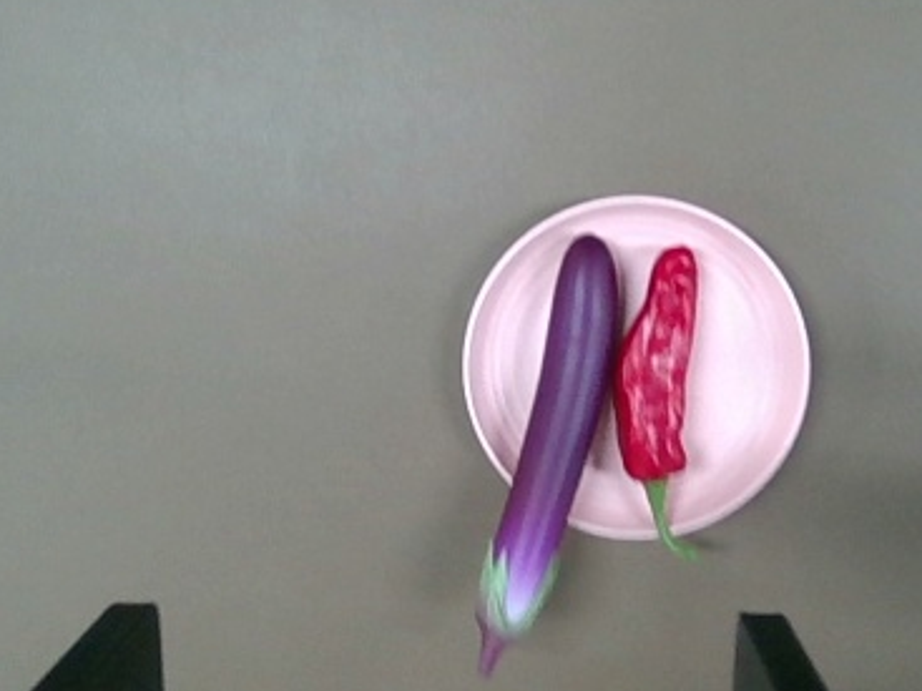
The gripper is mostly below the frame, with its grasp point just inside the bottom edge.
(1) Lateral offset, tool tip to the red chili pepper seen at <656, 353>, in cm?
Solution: right 9.0 centimetres
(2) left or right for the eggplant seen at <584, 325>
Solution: right
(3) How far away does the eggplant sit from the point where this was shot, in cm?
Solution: 53.2 centimetres
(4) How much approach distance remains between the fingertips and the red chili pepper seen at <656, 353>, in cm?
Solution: 37.4 centimetres
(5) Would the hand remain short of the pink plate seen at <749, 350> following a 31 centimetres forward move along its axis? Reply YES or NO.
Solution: YES
